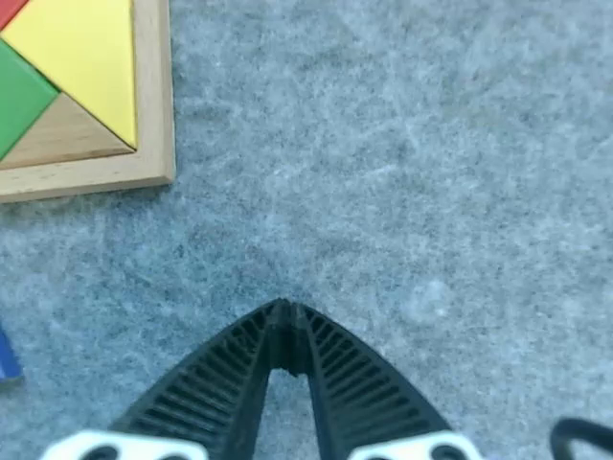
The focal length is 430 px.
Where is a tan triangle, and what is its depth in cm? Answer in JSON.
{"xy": [67, 134], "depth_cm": 14.5}
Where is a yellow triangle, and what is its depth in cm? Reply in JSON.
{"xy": [78, 40], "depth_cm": 14.9}
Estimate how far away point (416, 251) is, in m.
0.136
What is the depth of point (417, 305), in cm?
13.4
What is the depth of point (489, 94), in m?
0.141
